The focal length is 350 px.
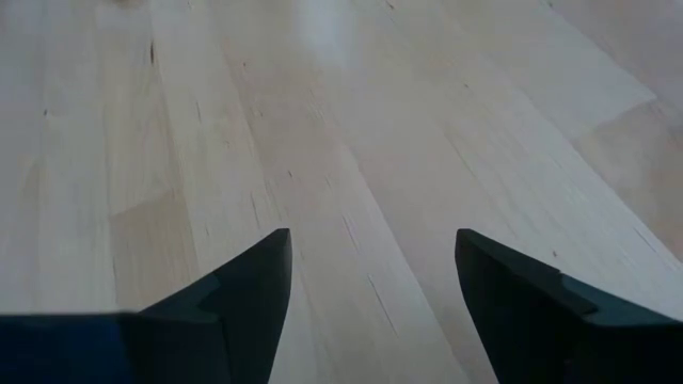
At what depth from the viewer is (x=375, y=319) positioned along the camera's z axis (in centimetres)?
14.5

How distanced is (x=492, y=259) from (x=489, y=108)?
11.6cm

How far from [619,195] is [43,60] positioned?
15.77 inches

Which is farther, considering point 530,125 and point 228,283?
point 530,125

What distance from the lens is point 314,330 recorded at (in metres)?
0.148

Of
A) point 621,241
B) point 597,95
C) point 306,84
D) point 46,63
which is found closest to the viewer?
point 621,241

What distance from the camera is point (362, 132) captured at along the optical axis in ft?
0.610

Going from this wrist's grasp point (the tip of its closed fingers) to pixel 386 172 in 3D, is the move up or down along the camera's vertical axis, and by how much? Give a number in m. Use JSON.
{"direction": "up", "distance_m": 0.028}

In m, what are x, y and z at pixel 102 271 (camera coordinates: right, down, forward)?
(-0.126, 0.042, 0.182)

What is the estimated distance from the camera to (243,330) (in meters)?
0.067

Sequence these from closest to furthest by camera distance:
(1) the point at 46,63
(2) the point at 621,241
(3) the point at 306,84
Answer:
(2) the point at 621,241, (3) the point at 306,84, (1) the point at 46,63

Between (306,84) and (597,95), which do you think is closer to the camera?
(597,95)

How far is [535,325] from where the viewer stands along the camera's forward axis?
0.231 ft

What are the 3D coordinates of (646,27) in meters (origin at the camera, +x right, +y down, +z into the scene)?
(0.158, -0.085, 0.178)

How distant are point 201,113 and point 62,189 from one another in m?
0.098

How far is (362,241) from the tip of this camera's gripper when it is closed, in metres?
0.051

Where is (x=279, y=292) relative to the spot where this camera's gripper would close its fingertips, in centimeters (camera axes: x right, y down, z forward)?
(-2.6, 0.8, -2.0)

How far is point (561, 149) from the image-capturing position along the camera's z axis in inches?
6.27

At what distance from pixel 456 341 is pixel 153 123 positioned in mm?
214

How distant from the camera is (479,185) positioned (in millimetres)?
160

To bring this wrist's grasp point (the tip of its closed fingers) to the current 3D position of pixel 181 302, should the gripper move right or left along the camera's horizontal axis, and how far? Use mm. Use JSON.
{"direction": "left", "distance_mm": 39}

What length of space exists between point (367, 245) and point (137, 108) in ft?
0.605

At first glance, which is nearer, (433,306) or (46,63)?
(433,306)

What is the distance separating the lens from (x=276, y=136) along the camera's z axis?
0.197 metres

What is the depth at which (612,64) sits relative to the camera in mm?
173

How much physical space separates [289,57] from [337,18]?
4.2 cm

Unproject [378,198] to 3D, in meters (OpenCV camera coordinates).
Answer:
(0.018, 0.004, 0.167)
